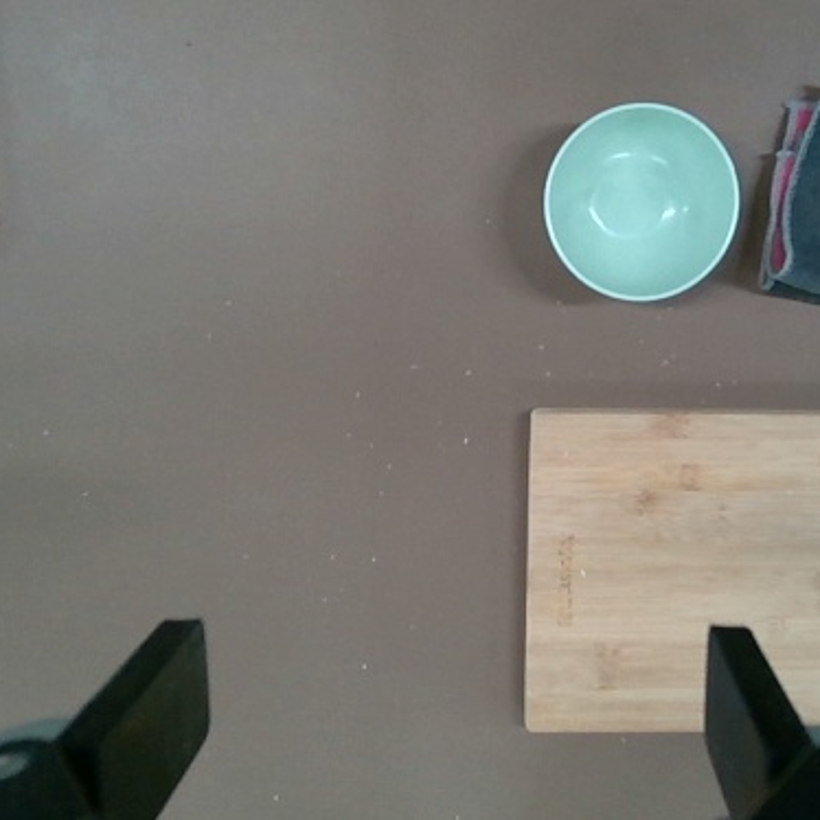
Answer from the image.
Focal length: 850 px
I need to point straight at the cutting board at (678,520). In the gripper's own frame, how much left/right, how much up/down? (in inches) It's 4.9in right and 4.6in down.
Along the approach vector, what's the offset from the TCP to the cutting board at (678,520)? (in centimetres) Estimated 41.5cm.
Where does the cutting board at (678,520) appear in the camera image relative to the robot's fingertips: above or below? The cutting board at (678,520) appears above the robot's fingertips in the camera image.
